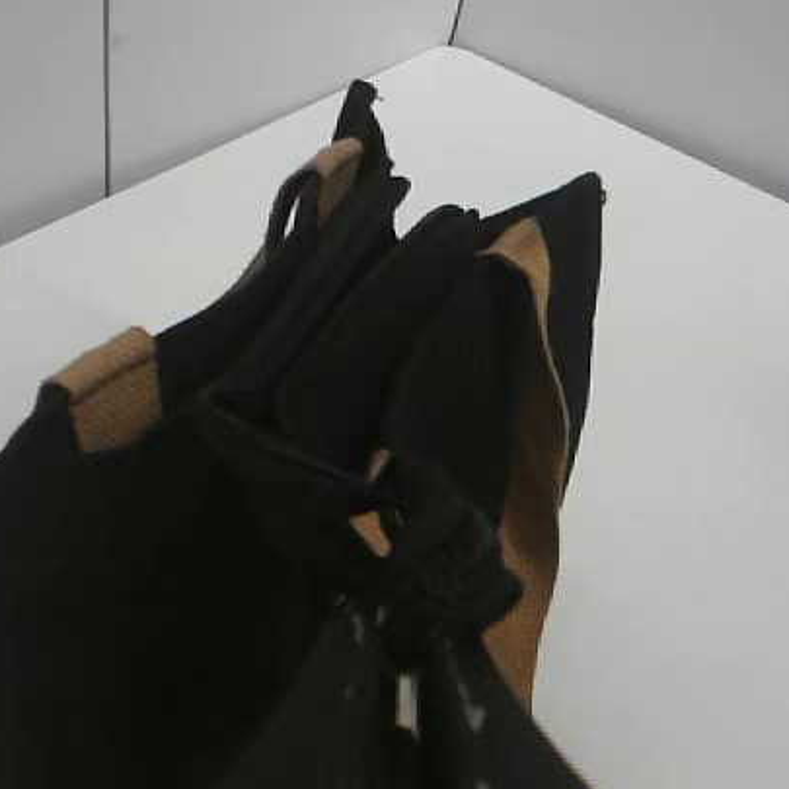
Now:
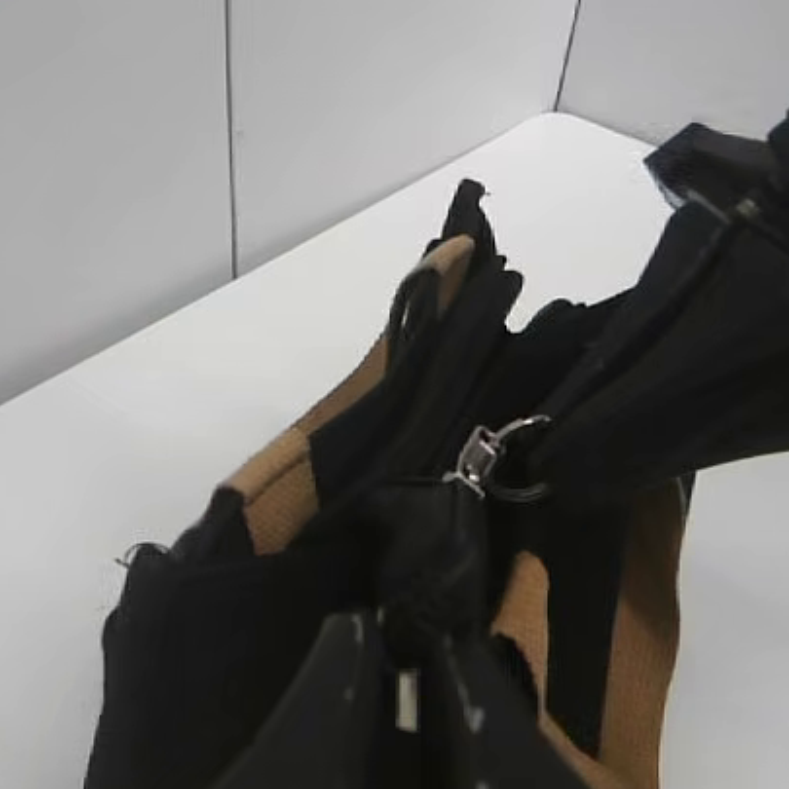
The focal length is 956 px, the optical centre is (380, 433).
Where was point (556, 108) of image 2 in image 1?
[451, 41]
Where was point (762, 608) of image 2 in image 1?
[640, 550]
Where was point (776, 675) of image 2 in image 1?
[651, 615]
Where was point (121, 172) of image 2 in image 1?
out of view
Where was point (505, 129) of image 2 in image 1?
[398, 59]
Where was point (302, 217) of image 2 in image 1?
[181, 135]
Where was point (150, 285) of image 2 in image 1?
[8, 198]
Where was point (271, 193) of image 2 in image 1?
[146, 106]
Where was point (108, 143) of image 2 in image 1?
out of view
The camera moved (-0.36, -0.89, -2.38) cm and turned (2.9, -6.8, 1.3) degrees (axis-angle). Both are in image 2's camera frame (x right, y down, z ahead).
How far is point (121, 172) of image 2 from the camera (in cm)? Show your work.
Same point in image 1: out of view, so can't triangulate
Depth by eye: about 52.6 cm
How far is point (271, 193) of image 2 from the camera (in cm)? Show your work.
Same point in image 1: (146, 106)
Lens distortion: small
Corrected for the turn = (146, 106) rotated by (-2.9, 6.8, -1.3) degrees = (260, 170)
Parallax in y = 170 - 193 = -23 px
Pixels from centre = 170 - 433 = -263 px
Depth = (focal length * move down - pixels from centre * move ahead) / parallax = (956 * (-0.89) - (-263) * (-2.38)) / (-23) = (-850.84 - 625.94) / (-23) = -1476.78 / (-23) = 64.2 cm
